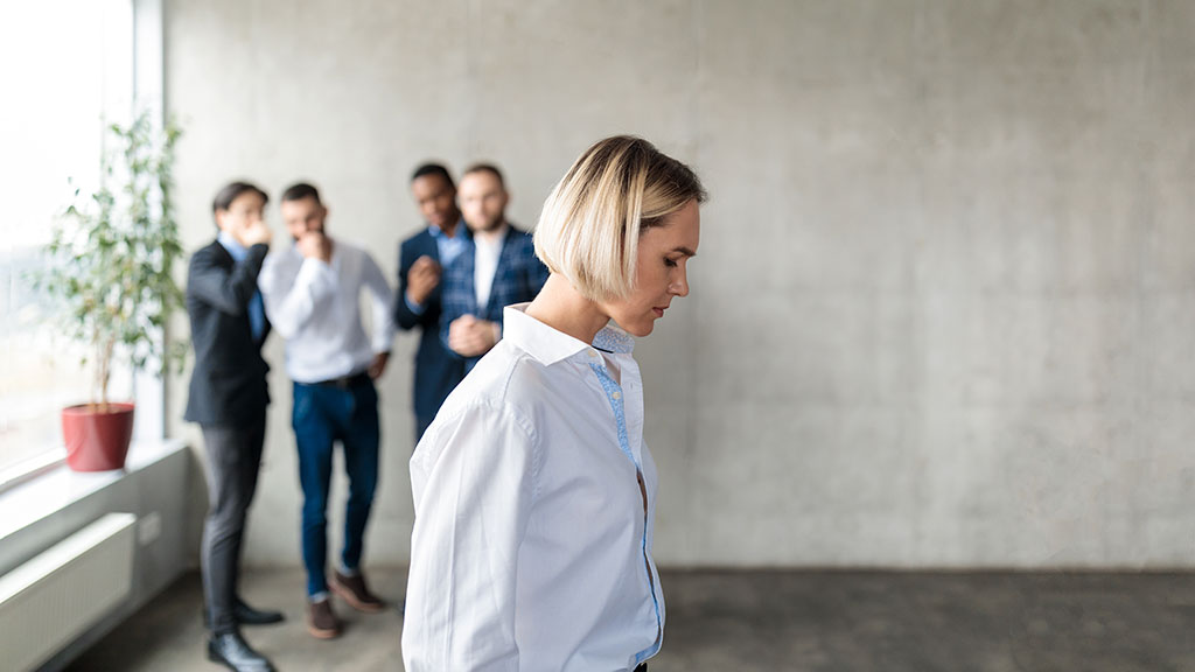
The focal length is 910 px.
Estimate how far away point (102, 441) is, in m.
3.408
